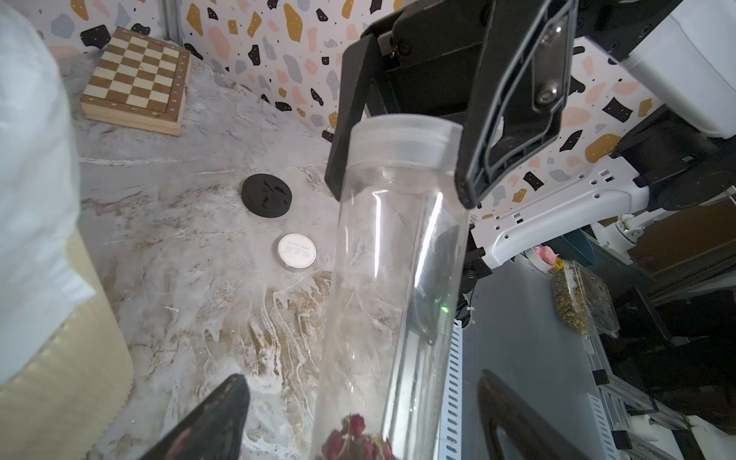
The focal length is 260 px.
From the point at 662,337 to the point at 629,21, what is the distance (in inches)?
40.68

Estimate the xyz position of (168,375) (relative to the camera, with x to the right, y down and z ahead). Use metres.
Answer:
(-0.218, 0.142, 0.288)

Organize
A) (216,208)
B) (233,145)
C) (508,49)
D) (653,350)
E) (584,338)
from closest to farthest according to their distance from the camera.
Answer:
(508,49)
(216,208)
(233,145)
(584,338)
(653,350)

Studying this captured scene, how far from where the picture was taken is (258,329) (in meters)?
0.352

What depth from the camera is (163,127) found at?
44.3 cm

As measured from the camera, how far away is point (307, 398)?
0.332m

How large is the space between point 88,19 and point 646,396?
54.98 inches

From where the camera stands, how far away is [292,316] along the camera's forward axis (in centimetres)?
38.1

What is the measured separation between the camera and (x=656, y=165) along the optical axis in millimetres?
299

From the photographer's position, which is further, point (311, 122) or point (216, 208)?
point (311, 122)

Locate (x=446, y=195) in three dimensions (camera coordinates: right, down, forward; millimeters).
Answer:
(30, -15, 94)

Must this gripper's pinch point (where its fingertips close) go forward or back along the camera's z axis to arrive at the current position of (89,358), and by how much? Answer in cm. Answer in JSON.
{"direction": "forward", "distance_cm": 7.2}

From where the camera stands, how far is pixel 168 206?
395mm

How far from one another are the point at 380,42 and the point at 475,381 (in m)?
0.490

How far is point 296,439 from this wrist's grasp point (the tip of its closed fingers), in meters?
0.280

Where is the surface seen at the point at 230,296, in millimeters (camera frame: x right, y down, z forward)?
(-186, 75, 360)

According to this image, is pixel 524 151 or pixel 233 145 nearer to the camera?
pixel 524 151

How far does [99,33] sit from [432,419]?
803 millimetres

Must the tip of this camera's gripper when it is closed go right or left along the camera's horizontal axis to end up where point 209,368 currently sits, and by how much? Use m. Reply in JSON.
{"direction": "left", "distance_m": 0.183}

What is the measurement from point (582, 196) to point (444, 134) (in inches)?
14.04

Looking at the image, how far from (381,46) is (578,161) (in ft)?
2.166

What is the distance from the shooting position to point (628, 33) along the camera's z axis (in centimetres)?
17.0

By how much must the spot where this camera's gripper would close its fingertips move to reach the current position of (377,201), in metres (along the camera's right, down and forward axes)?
(0.005, -0.064, 0.002)

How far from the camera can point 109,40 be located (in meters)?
0.521

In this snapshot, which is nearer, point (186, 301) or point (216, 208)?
point (186, 301)

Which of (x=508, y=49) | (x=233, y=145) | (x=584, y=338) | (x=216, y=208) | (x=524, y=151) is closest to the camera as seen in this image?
(x=508, y=49)

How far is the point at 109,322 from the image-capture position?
0.183 meters
